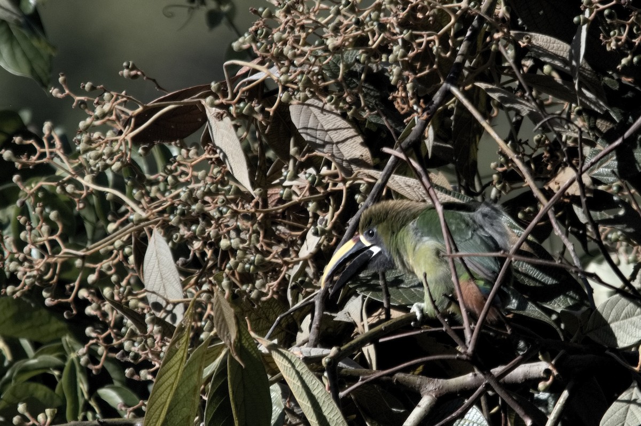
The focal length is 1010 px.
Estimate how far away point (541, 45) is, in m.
0.973
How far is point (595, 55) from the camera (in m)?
0.987
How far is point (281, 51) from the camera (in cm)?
96.2
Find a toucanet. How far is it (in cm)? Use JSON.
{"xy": [427, 250], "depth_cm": 105.1}
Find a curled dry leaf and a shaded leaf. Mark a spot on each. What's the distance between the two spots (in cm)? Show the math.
Curled dry leaf: at (415, 186), depth ≈ 96.5 cm
Shaded leaf: at (467, 134), depth ≈ 102.2 cm
Gap across the image ≈ 8.0 cm
Depth gap = 102.2 - 96.5 = 5.7 cm
Distance = sqrt(gap across the image^2 + depth gap^2) = sqrt(8.0^2 + 5.7^2) = 9.8 cm
